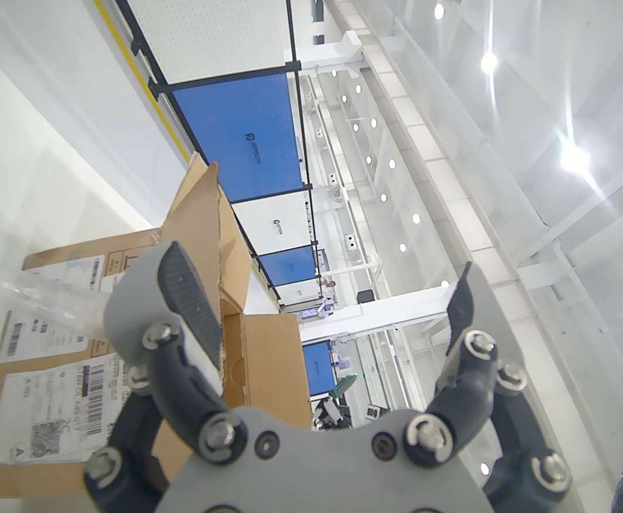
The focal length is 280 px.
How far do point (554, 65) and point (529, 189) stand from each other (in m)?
1.80

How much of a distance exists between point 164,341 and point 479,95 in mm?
6332

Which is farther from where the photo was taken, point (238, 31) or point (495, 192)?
point (495, 192)

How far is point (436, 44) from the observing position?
5.35 m

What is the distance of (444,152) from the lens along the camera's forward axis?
5647 millimetres

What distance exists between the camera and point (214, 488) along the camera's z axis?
55 mm

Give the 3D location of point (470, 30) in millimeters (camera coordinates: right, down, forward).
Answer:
(2828, -4071, 4530)

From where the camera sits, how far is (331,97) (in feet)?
26.56

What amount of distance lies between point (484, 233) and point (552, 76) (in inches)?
103.35

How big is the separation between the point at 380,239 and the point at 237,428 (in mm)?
7811

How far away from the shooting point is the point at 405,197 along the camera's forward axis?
6.79m

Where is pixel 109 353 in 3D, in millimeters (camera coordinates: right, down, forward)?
(-181, 87, 251)

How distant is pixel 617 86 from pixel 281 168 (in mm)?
4165

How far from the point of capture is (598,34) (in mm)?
2760

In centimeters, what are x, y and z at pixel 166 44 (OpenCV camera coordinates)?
(-105.0, -152.1, 192.5)

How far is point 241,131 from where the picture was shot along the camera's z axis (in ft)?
8.59

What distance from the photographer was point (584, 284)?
12.102 ft

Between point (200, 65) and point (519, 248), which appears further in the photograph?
point (519, 248)

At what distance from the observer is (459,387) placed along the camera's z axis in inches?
2.72

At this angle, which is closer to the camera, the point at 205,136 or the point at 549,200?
the point at 205,136

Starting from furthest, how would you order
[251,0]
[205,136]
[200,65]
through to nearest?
[205,136], [200,65], [251,0]

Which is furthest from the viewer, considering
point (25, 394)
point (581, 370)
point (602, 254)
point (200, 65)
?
point (581, 370)

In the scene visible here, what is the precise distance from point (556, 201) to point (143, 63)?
5323 millimetres
